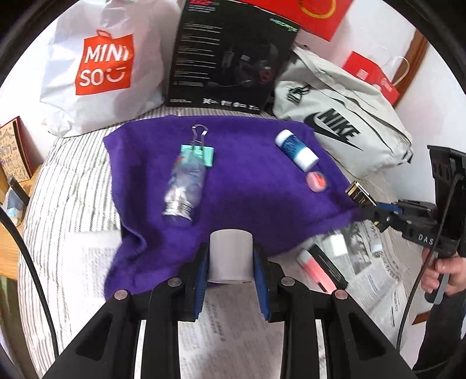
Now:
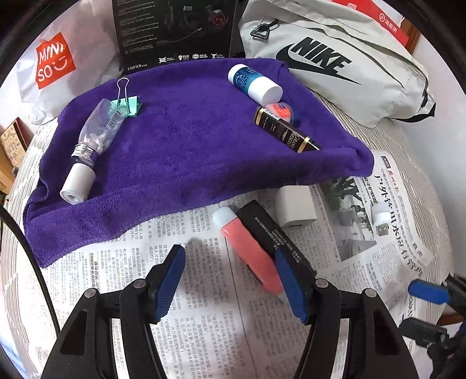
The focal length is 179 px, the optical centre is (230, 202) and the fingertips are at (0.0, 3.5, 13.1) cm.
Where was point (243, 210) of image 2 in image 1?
[312, 251]
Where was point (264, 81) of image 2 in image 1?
[308, 153]
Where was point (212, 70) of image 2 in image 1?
[260, 128]
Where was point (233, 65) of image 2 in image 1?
[281, 129]
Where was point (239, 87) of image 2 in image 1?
[286, 151]
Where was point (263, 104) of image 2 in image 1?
[306, 171]
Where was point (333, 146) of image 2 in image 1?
[350, 207]
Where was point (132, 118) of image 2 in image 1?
[209, 169]
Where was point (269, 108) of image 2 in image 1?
[311, 176]
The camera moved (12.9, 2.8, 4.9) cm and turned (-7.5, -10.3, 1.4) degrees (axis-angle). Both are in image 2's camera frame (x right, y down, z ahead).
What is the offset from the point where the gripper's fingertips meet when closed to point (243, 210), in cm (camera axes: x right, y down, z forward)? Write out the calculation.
In image 1: (312, 251)
Lens distortion: too large to triangulate
Depth by eye ≈ 13.6 cm
Right of the camera = (x - centre x) * depth / focal length = (243 - 230) * 13.6 / 179 = 1.0 cm
Down from the camera = (y - centre y) * depth / focal length = (210 - 202) * 13.6 / 179 = 0.6 cm
From the fingertips = (right, down, depth) - fingertips = (1.0, 0.6, 13.6) - (0.0, 3.5, 13.1) = (1.0, -2.9, 0.5) cm
Between the fingers? no
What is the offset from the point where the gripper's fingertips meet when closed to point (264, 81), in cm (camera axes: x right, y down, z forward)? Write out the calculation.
In image 1: (308, 153)
Lens distortion: too large to triangulate
Depth by eye ≈ 17.5 cm
Right of the camera ≈ 4.0 cm
Down from the camera ≈ -14.3 cm
From the fingertips = (right, down, depth) - fingertips = (4.0, -14.3, 17.5) - (0.0, 3.5, 13.1) = (4.0, -17.8, 4.4) cm
Between the fingers? no
